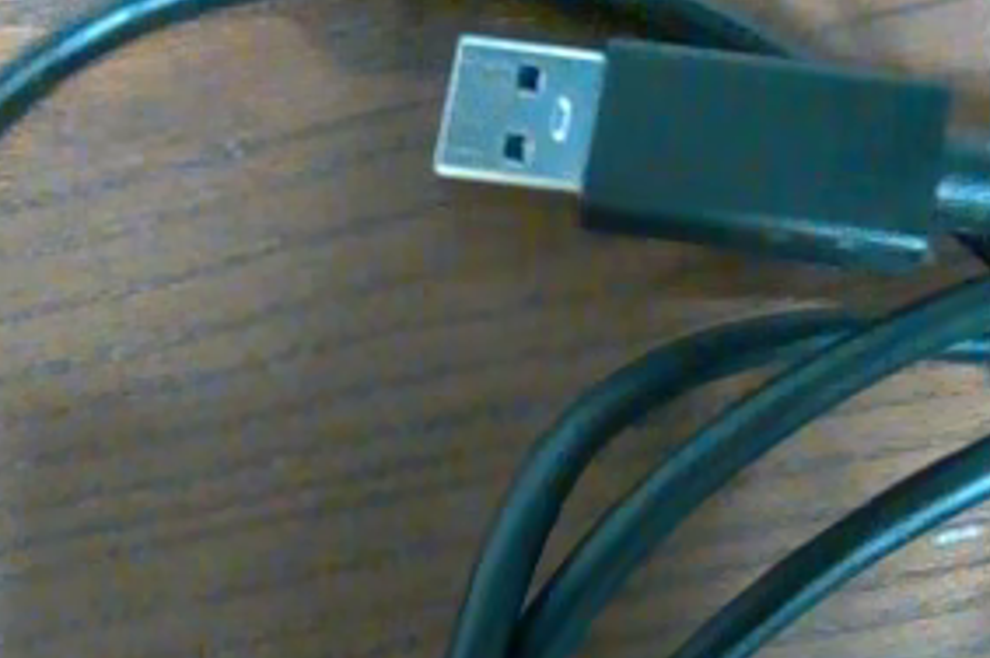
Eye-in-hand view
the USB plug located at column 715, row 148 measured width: 1.6 cm
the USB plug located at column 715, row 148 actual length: 4.3 cm
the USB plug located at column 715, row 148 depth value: 9.6 cm
